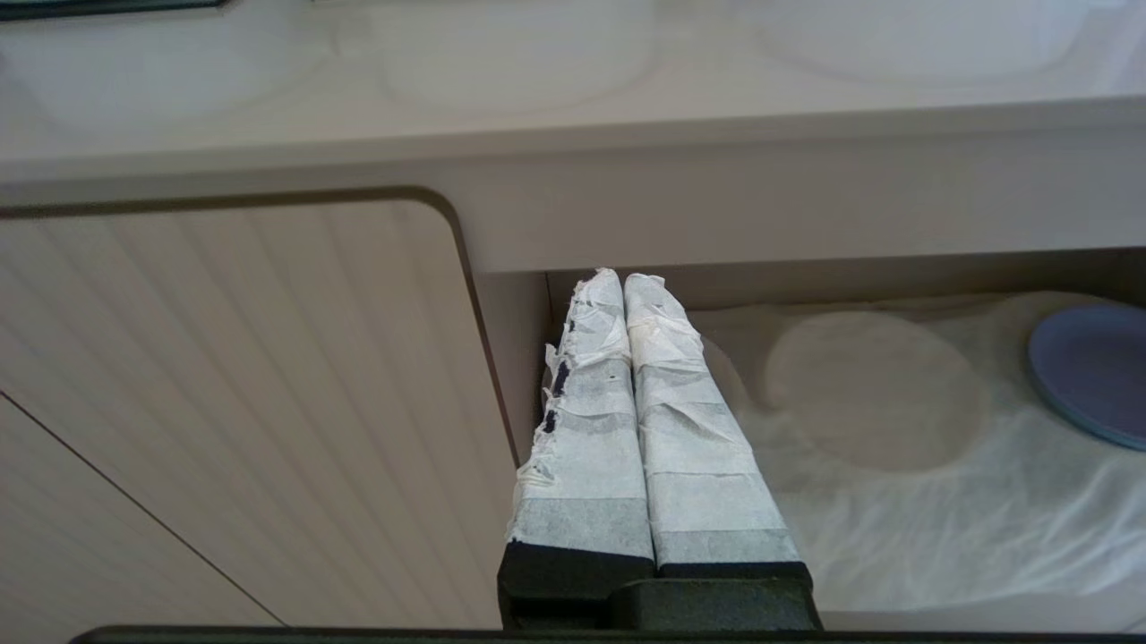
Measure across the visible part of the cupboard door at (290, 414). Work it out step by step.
Actual size ≈ 37.8 cm
Opposite edges: (32, 414), (500, 414)
Apparent size = 500 − 32 = 468 px
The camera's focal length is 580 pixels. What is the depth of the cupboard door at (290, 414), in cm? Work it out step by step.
Distance from the camera = focal length × actual size / apparent size = 580 × 37.8 / 468 = 46.8 cm
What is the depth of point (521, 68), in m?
0.360
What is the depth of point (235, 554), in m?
0.625
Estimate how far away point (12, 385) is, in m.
0.434
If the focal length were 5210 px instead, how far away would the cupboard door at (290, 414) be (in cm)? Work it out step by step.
Distance from the camera = focal length × actual size / apparent size = 5210 × 37.8 / 468 = 420.8 cm
